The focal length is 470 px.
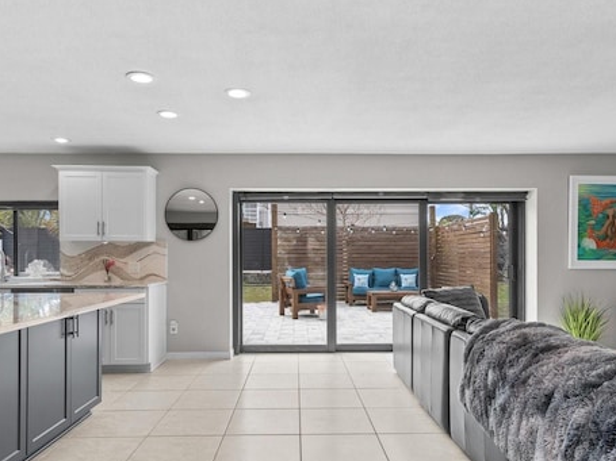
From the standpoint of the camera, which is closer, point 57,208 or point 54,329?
point 54,329

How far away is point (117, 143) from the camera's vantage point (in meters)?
4.87

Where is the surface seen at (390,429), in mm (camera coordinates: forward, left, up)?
(3057, -543, -1311)

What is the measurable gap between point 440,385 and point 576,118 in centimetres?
259

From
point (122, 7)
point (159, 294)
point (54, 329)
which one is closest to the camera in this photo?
point (122, 7)

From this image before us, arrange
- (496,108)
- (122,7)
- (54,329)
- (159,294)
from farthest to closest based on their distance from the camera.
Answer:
1. (159,294)
2. (496,108)
3. (54,329)
4. (122,7)

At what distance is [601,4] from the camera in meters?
2.26

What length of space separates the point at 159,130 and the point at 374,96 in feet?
6.69

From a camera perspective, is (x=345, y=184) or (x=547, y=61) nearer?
(x=547, y=61)

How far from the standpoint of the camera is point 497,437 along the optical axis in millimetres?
1926

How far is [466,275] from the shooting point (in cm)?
567

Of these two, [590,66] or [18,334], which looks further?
[590,66]

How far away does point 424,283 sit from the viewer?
5.59 m

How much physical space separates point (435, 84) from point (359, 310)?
3.09m

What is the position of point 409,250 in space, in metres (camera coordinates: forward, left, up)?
(5.65, -1.21, -0.25)

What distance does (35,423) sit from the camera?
2.58 m

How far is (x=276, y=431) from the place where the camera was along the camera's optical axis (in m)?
3.00

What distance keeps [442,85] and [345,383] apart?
8.47ft

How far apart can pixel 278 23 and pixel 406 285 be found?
388cm

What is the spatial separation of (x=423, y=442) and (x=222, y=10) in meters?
2.64

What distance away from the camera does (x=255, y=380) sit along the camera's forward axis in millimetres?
4289

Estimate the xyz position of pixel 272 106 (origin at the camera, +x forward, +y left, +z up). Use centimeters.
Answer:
(366, 27, 95)

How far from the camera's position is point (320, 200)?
5.61 metres
